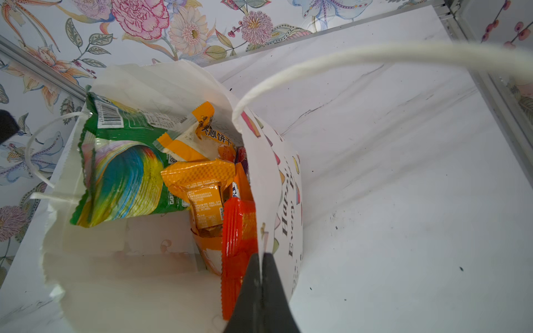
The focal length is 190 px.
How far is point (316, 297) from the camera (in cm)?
28.4
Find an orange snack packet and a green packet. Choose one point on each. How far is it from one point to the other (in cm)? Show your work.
Orange snack packet: at (197, 182), depth ≈ 18.0 cm
Green packet: at (126, 191), depth ≈ 15.6 cm
Gap across the image ≈ 5.1 cm
Depth gap = 18.0 − 15.6 = 2.4 cm
Straight-line distance = √(gap across the image² + depth gap²) = √(5.1² + 2.4²) = 5.6 cm
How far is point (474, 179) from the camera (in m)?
0.28
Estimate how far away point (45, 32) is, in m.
0.54
